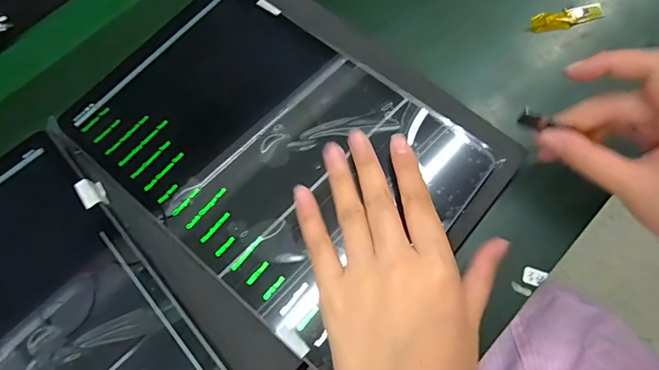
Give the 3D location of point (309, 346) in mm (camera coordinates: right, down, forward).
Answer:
(-10, 89, 234)

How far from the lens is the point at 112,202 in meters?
0.278

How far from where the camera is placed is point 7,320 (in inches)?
23.94

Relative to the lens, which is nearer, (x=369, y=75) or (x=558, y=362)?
(x=369, y=75)

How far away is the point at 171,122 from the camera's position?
0.285 metres

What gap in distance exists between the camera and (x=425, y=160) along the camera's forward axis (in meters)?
0.257

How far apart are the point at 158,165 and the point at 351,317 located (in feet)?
0.544

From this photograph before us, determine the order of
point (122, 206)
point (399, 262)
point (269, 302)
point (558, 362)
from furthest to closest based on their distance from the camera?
1. point (558, 362)
2. point (122, 206)
3. point (269, 302)
4. point (399, 262)

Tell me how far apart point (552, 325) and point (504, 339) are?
45 mm

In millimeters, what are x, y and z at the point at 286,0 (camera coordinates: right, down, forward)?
(-33, -144, 309)

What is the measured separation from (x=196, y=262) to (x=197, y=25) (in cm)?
17.9

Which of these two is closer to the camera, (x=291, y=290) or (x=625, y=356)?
(x=291, y=290)

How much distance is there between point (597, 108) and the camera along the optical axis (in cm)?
23.1

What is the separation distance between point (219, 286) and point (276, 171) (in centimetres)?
7.7

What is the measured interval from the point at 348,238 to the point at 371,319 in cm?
4.5

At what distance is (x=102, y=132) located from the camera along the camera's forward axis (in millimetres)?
291

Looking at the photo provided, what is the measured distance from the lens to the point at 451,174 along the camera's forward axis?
25.3 cm

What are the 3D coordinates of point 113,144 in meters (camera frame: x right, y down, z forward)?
(-0.147, -0.029, 0.288)

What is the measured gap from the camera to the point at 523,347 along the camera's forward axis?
35.8 cm

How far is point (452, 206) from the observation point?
24.8 centimetres

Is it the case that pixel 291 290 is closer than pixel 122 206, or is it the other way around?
pixel 291 290

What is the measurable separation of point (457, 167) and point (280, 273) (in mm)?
128

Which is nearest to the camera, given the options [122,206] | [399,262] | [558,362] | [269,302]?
[399,262]
